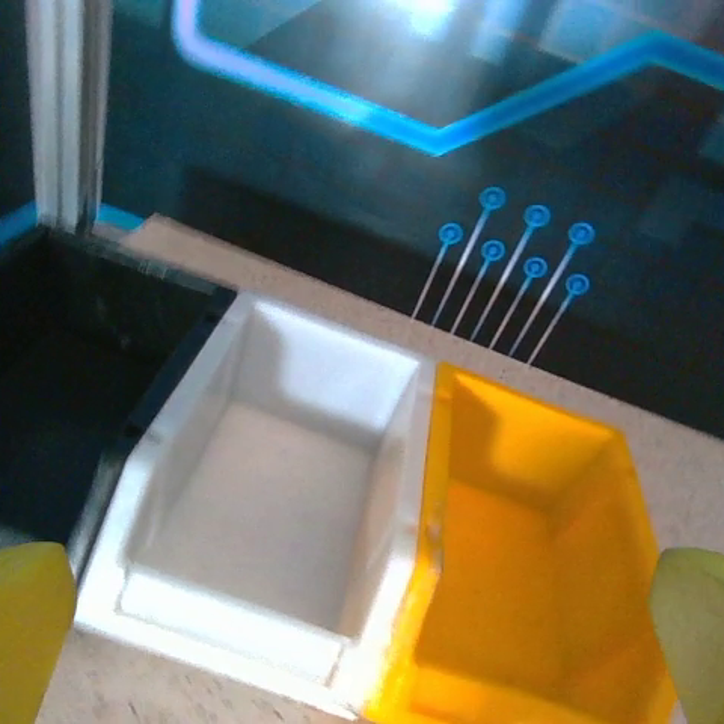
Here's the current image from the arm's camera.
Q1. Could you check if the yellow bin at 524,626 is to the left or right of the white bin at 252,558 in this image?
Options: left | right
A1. right

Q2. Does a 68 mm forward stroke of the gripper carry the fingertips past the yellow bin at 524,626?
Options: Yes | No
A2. No

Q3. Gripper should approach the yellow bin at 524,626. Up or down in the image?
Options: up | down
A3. down

